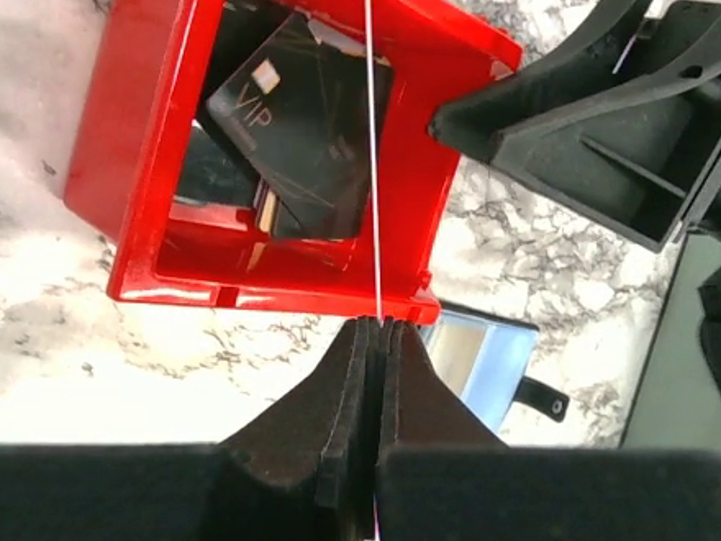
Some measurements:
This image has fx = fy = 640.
| point x=451, y=354/point x=677, y=404 farther from lens | point x=677, y=404 |
| point x=472, y=253 distance from viewpoint | 40.9 centimetres |
| point x=451, y=354 / point x=399, y=135 distance | 15.3 centimetres |
| point x=82, y=341 camera distance | 26.2 centimetres |
| point x=135, y=318 distance to camera | 27.3 centimetres |
